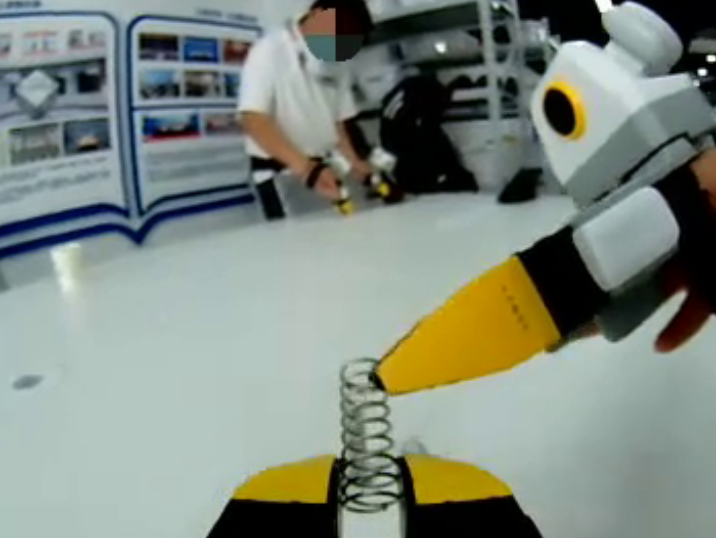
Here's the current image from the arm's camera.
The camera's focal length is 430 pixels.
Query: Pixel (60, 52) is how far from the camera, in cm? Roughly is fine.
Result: 158 centimeters
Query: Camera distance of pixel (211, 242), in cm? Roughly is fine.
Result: 112 centimeters
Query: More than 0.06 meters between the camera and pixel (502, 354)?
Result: yep
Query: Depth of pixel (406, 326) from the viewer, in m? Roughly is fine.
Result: 0.48 meters
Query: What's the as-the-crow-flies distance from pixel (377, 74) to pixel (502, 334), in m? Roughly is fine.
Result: 2.88 meters
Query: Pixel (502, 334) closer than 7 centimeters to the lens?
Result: nope
